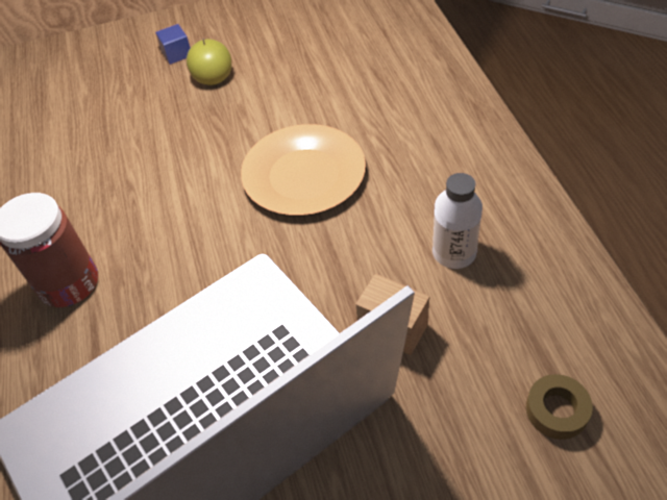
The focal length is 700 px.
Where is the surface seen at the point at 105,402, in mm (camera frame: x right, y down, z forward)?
(-233, 156, 716)

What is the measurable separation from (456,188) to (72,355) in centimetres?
45.3

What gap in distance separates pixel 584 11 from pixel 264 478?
1.811 meters

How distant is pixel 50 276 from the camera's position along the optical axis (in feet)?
2.481

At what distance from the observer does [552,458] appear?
0.657 m

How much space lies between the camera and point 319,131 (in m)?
0.934

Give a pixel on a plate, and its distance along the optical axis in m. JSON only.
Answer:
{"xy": [302, 169], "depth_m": 0.908}

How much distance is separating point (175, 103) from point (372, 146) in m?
0.302

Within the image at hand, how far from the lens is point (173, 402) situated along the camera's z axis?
70.9 cm

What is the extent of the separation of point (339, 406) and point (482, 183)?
389mm

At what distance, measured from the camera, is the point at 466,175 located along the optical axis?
0.728 metres

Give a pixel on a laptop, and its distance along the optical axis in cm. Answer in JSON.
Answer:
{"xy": [201, 384], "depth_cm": 71.9}

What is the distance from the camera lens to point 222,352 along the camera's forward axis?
2.432 ft

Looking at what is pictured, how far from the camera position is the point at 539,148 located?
5.768 ft

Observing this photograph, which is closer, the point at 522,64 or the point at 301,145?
the point at 301,145

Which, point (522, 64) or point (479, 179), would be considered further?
point (522, 64)

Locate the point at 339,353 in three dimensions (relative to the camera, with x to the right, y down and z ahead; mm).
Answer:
(4, 75, 509)

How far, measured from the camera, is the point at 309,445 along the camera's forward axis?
24.89 inches

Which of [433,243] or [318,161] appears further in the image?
[318,161]

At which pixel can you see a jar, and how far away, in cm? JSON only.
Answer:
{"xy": [47, 250], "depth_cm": 72.9}
